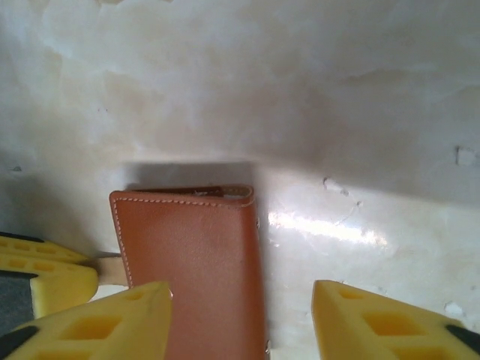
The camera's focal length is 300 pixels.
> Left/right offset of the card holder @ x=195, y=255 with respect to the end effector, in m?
left by 0.022 m
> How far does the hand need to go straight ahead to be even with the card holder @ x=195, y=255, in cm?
4.3 cm
